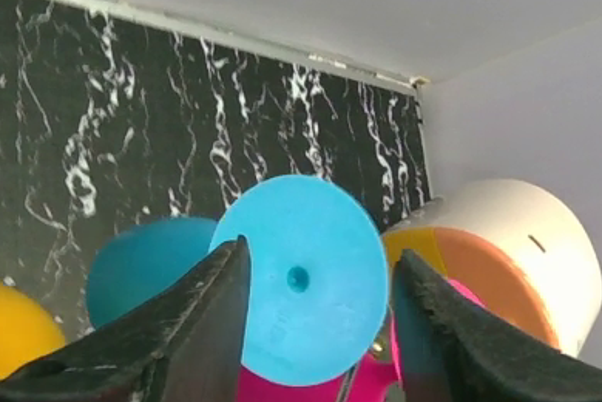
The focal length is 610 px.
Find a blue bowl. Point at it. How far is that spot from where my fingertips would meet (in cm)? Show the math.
Where the fingertips would meet: pixel (317, 255), depth ≈ 14.9 cm
Blue bowl: pixel (317, 306), depth ≈ 21.9 cm
Forward = object depth − fingertip depth = 21.9 − 14.9 = 7.0 cm
Right of the fingertips ≈ -0.1 cm
Down from the fingertips ≈ 2.7 cm
Distance = √(forward² + right² + down²) = √(7.0² + (-0.1)² + 2.7²) = 7.5 cm
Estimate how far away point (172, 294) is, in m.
0.11
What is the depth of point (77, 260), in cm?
50.4
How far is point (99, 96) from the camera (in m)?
0.56
